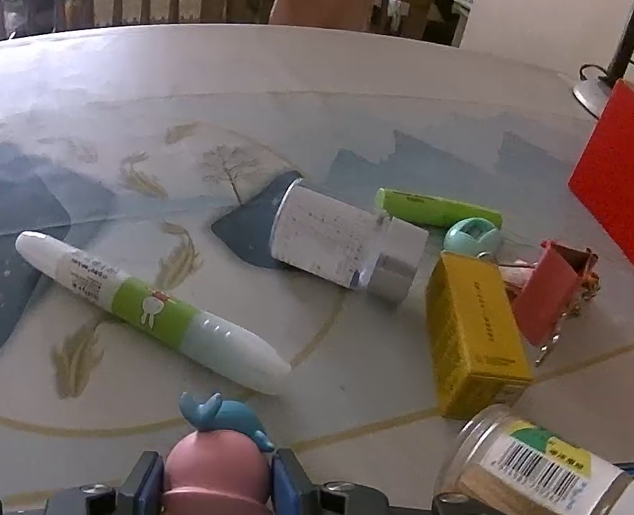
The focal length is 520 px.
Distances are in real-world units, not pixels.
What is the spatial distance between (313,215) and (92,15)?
2.713 ft

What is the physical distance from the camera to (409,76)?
0.497 metres

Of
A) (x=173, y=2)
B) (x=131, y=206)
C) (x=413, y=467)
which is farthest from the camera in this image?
(x=173, y=2)

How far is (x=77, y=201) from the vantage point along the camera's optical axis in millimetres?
256

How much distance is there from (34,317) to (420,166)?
10.38 inches

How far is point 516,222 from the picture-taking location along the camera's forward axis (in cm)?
33.7

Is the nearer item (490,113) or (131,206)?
(131,206)

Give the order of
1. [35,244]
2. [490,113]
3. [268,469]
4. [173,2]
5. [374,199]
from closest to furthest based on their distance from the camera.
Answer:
[268,469], [35,244], [374,199], [490,113], [173,2]

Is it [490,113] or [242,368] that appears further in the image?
[490,113]

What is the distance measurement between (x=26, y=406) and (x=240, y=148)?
0.685 ft

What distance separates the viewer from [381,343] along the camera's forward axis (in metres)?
0.229

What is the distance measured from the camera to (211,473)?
0.124 meters

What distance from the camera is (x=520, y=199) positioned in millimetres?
363

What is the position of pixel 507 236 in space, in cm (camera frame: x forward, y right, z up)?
(32.0, 12.2, 1.6)

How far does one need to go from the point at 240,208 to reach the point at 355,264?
0.261 feet

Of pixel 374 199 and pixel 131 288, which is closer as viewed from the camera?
pixel 131 288

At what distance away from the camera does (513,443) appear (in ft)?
0.465

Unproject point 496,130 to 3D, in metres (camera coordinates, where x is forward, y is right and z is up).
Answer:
(0.450, 0.165, 0.118)

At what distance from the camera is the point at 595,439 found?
21.6 cm

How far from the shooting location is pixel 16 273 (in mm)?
211

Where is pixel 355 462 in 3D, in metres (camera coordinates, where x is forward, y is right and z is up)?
(0.182, 0.016, -0.074)

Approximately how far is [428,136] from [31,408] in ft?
1.111

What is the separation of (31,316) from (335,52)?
0.409m
